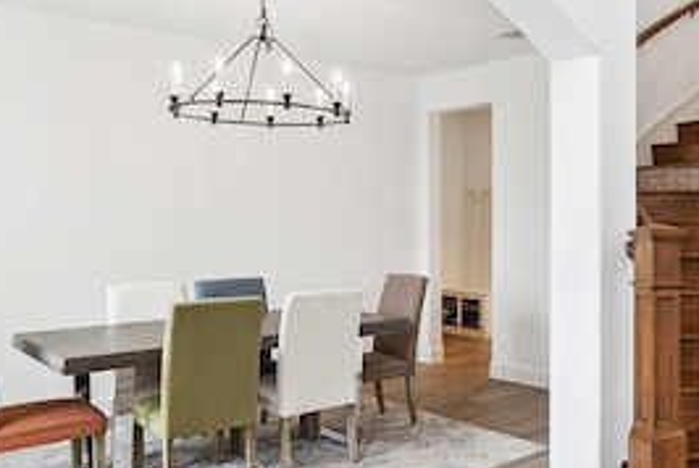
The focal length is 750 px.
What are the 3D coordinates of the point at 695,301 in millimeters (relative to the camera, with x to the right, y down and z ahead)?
(1706, 341, 3455)

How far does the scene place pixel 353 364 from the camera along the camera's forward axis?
4.16 m

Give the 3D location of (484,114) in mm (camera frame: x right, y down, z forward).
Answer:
(1591, -1391, 8510)

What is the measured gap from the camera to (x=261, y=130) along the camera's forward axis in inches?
248

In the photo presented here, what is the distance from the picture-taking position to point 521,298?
609 centimetres

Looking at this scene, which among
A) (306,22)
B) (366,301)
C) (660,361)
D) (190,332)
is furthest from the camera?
(366,301)

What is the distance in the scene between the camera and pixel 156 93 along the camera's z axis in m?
5.87

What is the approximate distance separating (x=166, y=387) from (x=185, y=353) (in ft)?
0.53

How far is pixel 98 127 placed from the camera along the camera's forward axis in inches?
223

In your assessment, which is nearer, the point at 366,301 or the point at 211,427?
the point at 211,427

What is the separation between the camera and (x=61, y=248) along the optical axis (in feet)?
18.3

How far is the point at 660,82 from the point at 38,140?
4179 mm

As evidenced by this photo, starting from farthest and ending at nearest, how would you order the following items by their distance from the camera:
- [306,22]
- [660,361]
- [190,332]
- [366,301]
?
1. [366,301]
2. [306,22]
3. [190,332]
4. [660,361]

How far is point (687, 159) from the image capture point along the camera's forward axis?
14.6ft

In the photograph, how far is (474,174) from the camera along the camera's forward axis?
28.7 ft

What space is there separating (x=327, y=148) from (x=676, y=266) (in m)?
4.48

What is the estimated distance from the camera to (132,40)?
5742mm

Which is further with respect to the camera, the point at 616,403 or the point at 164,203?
the point at 164,203

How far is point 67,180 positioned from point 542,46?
3.84m

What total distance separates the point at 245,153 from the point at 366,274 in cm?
154

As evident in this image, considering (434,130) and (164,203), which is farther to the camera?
(434,130)

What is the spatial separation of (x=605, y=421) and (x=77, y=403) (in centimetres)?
258

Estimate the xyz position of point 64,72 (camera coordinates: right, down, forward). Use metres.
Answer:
(-1.81, -1.10, 5.52)
